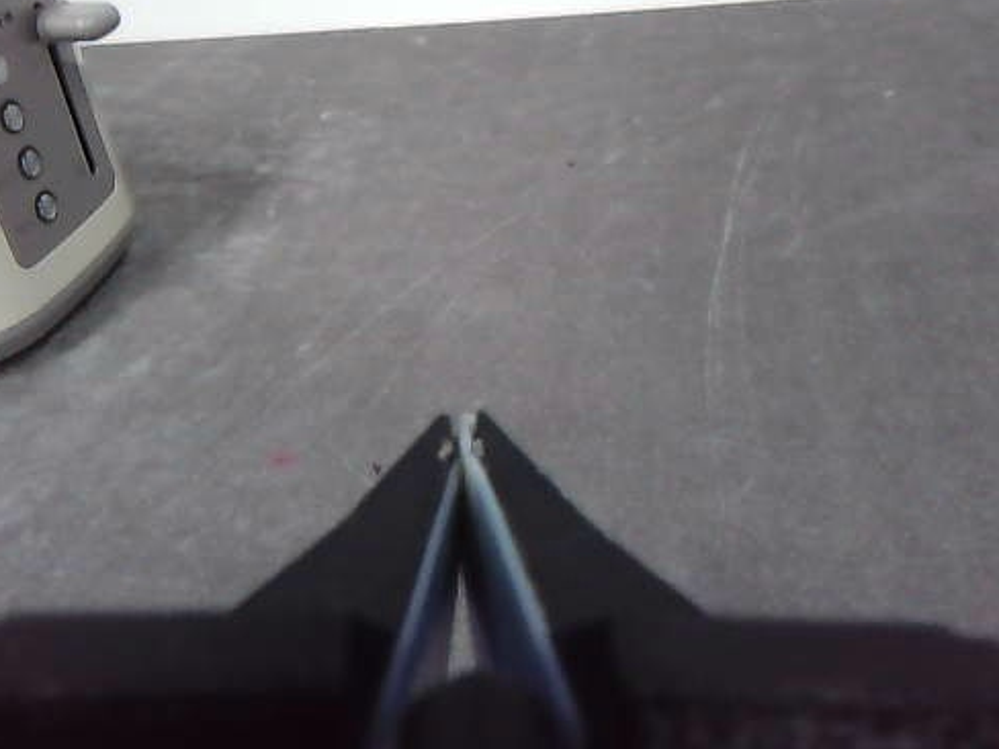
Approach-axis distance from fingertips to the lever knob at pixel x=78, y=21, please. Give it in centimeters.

Around 28.8 cm

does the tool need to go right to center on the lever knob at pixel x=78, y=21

No

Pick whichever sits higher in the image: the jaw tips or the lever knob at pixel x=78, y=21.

The lever knob at pixel x=78, y=21

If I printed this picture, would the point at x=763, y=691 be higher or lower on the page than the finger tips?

Lower

